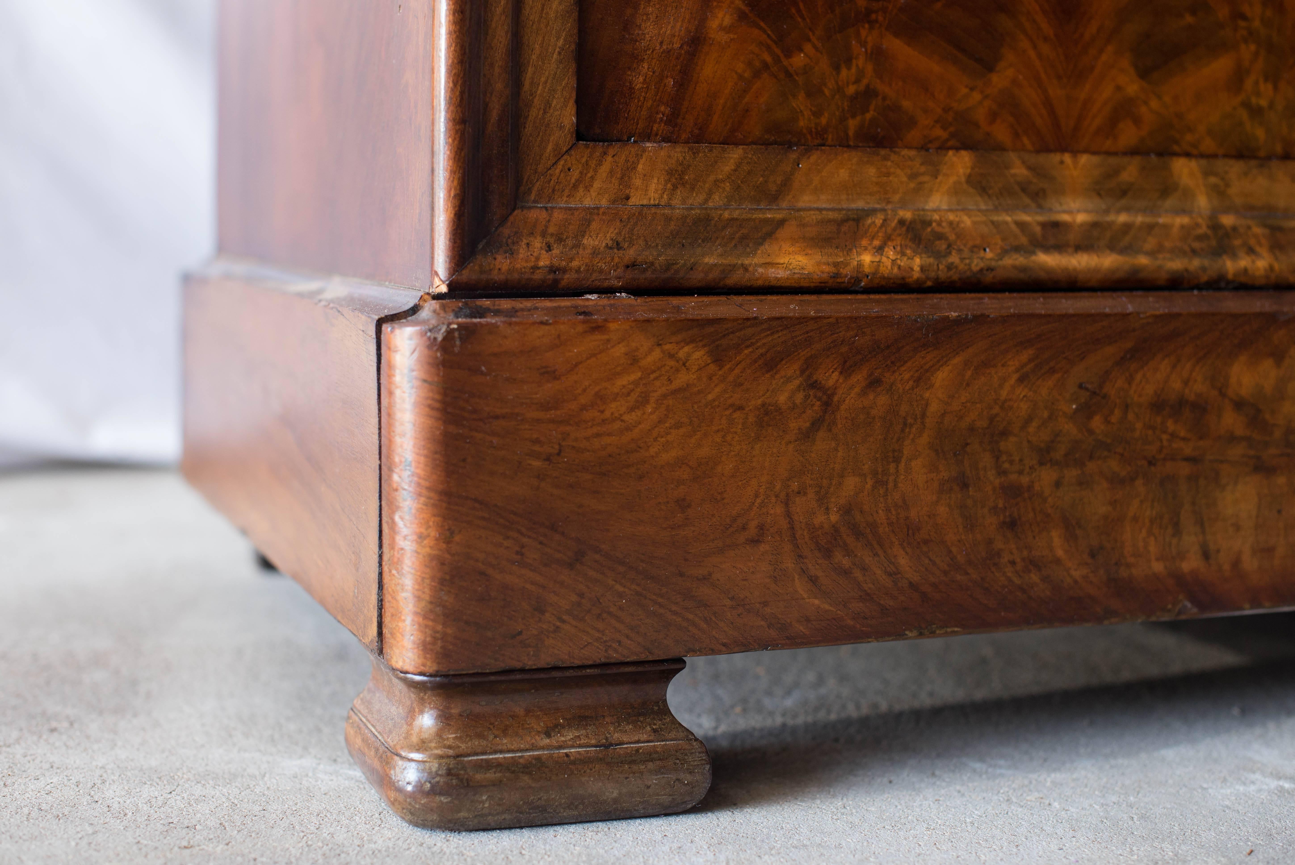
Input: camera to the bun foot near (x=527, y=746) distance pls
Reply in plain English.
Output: About 67.8 cm from the camera.
